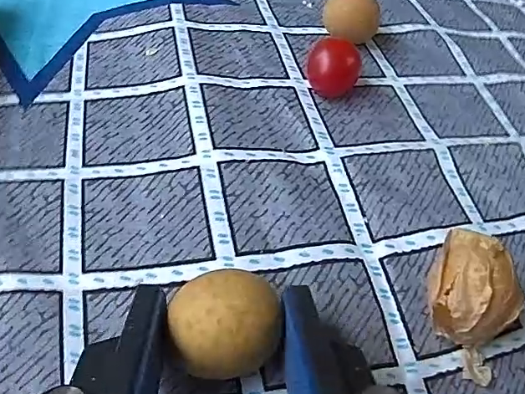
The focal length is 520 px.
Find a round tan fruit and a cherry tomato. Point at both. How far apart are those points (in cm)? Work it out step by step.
Round tan fruit: pixel (226, 314), depth ≈ 10.5 cm
Cherry tomato: pixel (333, 61), depth ≈ 18.3 cm
Gap in the image plane ≈ 8.1 cm
Depth gap = 18.3 - 10.5 = 7.8 cm
Straight-line distance = √(gap in the image plane² + depth gap²) = √(8.1² + 7.8²) = 11.2 cm
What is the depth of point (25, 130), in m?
0.169
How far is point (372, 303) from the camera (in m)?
0.134
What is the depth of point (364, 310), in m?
0.132
